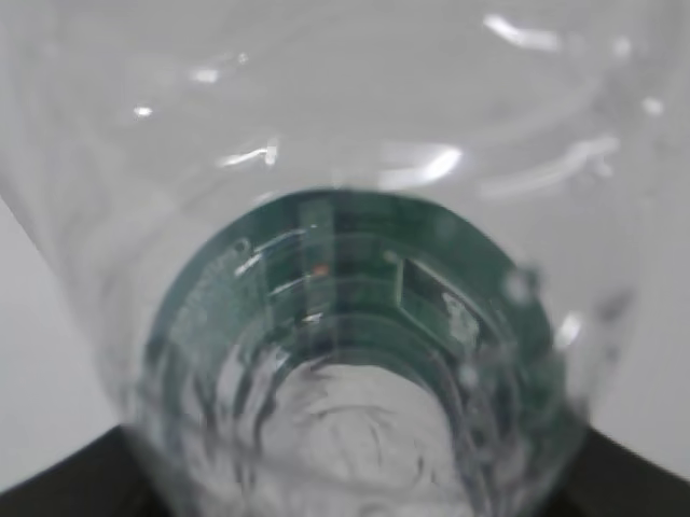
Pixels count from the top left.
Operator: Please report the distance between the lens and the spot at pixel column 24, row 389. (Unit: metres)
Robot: 0.396 metres.
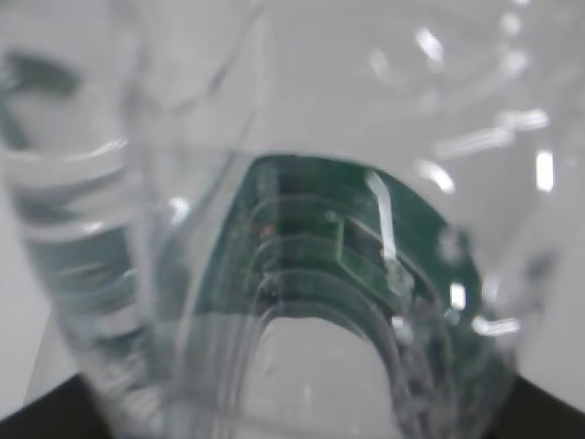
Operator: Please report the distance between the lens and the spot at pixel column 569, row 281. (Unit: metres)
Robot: 0.376 metres.
